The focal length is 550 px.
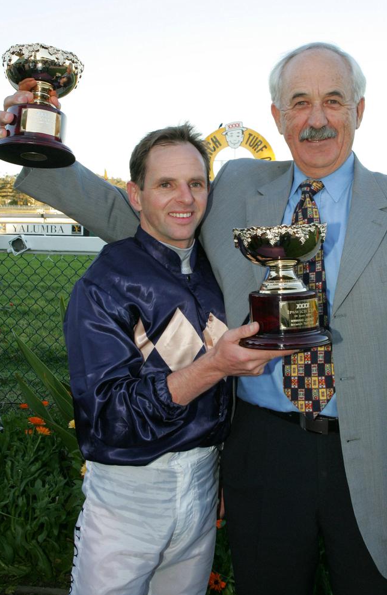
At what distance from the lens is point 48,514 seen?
3168 mm

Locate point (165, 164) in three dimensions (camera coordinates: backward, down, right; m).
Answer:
(-2.25, -0.55, -0.11)

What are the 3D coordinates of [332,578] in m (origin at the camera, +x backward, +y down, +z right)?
(-2.25, 1.15, 0.57)

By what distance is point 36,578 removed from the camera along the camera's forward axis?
10.5ft

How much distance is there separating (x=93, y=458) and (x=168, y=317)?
24.4 inches

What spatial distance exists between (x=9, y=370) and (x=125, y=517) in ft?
17.6

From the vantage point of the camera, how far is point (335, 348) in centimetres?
207

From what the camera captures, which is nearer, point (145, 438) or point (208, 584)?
point (145, 438)

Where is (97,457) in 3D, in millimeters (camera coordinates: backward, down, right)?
(-2112, 619, -372)

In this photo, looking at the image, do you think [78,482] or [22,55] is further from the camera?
[78,482]

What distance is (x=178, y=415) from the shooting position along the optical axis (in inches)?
79.3

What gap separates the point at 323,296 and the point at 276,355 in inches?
18.8

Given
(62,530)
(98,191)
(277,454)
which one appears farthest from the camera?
(62,530)

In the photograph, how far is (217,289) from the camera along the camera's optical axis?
93.3 inches

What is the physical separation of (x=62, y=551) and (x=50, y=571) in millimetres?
117

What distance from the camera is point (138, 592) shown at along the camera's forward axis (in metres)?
2.14

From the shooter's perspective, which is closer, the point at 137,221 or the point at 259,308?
the point at 259,308

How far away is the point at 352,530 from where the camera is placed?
2.15 m

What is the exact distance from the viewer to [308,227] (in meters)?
1.81

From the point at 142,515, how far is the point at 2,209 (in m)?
34.9

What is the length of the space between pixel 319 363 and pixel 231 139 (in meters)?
11.5

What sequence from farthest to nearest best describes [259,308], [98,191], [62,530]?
[62,530]
[98,191]
[259,308]

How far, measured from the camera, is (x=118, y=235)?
2.70 meters
